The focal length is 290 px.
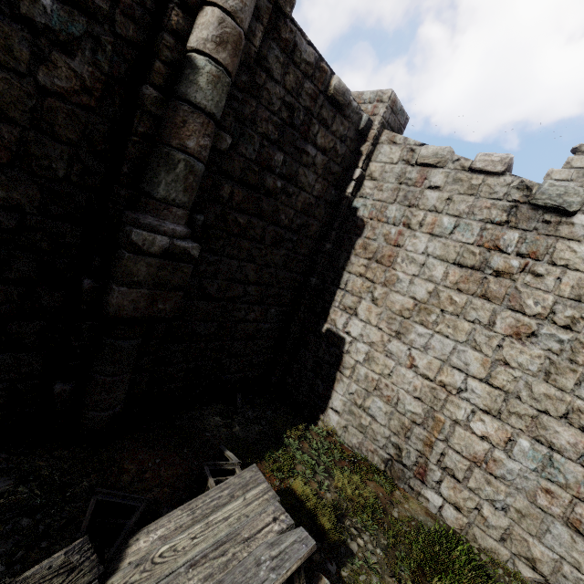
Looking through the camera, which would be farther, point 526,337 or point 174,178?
point 526,337

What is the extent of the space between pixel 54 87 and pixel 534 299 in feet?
25.1

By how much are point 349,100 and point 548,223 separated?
476 cm

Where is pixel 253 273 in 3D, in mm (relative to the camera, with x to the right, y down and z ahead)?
(-871, -420, 6555)

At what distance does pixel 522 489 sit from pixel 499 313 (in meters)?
2.98

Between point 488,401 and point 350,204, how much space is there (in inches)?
209

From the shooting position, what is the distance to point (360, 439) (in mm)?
6781

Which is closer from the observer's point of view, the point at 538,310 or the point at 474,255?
the point at 538,310

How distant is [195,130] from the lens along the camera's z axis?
13.1 feet

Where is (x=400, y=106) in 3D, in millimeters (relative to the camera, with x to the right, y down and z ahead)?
(2816, -4837, 7605)

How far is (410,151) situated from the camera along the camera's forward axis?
22.7 ft

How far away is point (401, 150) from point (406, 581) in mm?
8048

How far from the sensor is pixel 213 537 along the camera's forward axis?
3113 millimetres

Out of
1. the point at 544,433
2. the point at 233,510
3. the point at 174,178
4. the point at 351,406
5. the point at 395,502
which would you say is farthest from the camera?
the point at 351,406

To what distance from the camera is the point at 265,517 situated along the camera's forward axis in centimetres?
328

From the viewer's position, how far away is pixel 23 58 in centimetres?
312

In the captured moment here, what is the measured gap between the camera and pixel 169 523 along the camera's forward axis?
132 inches

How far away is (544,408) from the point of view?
489 centimetres

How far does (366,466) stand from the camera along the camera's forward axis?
6461 millimetres

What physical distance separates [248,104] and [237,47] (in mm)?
1035

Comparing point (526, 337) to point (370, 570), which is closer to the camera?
point (370, 570)

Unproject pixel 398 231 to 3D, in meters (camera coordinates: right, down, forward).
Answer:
(2.48, -1.42, 6.82)

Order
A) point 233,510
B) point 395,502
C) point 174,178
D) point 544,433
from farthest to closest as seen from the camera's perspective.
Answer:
point 395,502, point 544,433, point 174,178, point 233,510
